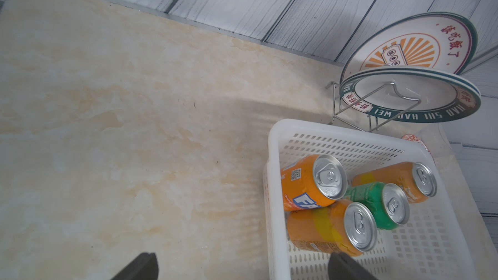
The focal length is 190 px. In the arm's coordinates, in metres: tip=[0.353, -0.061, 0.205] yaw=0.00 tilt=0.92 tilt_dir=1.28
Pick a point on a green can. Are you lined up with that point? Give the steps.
Green can: pixel (382, 197)
Where the gripper would land if it went straight down: (189, 242)
Offset right in the picture ~ 0.238 m
Offset up in the picture ~ 0.052 m
Picture right, in the arm's axes = (cos(yaw), sin(yaw)) = (cos(0.00), sin(0.00)) = (1.000, 0.000)
Picture up, in the arm's axes = (-sin(yaw), cos(yaw)) = (0.000, 1.000)
Move = offset right * picture right + offset up * picture up = 0.238 * (1.000, 0.000) + 0.052 * (0.000, 1.000) = (0.238, 0.052) m
Goal = tip + move = (0.353, -0.061) + (0.238, 0.052) = (0.591, -0.009) m
Length of the move = sqrt(0.238**2 + 0.052**2) = 0.244 m
Lined up (within 0.02 m)? 0.244 >= 0.02, so no
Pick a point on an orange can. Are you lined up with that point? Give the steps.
Orange can: pixel (313, 178)
Where the gripper would land if it went straight down: (189, 242)
Offset right in the picture ~ 0.123 m
Offset up in the picture ~ 0.066 m
Picture right, in the arm's axes = (cos(yaw), sin(yaw)) = (cos(0.00), sin(0.00)) = (1.000, 0.000)
Picture up, in the arm's axes = (-sin(yaw), cos(yaw)) = (0.000, 1.000)
Move = offset right * picture right + offset up * picture up = 0.123 * (1.000, 0.000) + 0.066 * (0.000, 1.000) = (0.123, 0.066) m
Goal = tip + move = (0.353, -0.061) + (0.123, 0.066) = (0.476, 0.005) m
Length of the move = sqrt(0.123**2 + 0.066**2) = 0.140 m
Lined up (within 0.02 m)? 0.140 >= 0.02, so no
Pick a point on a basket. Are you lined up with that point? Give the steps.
Basket: pixel (419, 259)
Where the gripper would land if it went straight down: (189, 242)
Offset right in the picture ~ 0.397 m
Offset up in the picture ~ -0.032 m
Picture right, in the arm's axes = (cos(yaw), sin(yaw)) = (cos(0.00), sin(0.00)) = (1.000, 0.000)
Picture up, in the arm's axes = (-sin(yaw), cos(yaw)) = (0.000, 1.000)
Move = offset right * picture right + offset up * picture up = 0.397 * (1.000, 0.000) + (-0.032) * (0.000, 1.000) = (0.397, -0.032) m
Goal = tip + move = (0.353, -0.061) + (0.397, -0.032) = (0.750, -0.093) m
Length of the move = sqrt(0.397**2 + (-0.032)**2) = 0.398 m
Lined up (within 0.02 m)? 0.398 >= 0.02, so no
